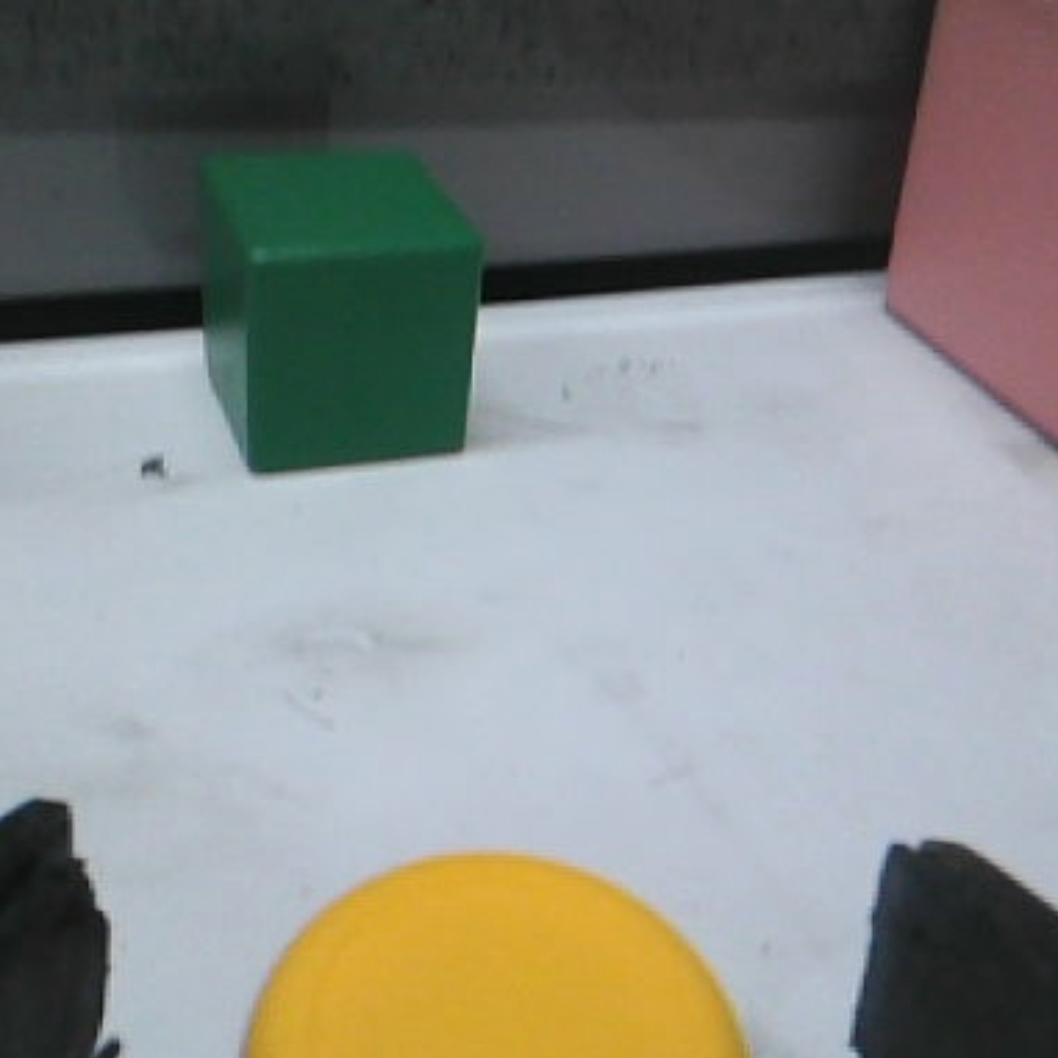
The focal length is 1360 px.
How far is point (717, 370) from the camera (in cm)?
34.8
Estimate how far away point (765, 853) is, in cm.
22.0
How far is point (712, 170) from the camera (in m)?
0.37
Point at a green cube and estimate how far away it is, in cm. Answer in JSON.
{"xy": [340, 276], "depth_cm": 26.7}
